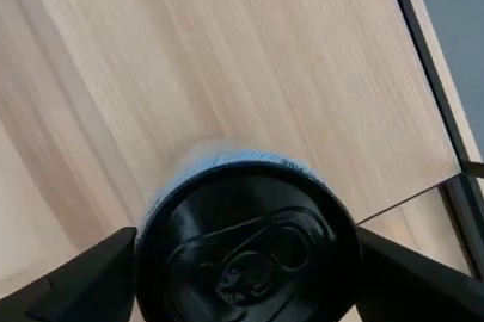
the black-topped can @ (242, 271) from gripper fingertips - 1.7 cm
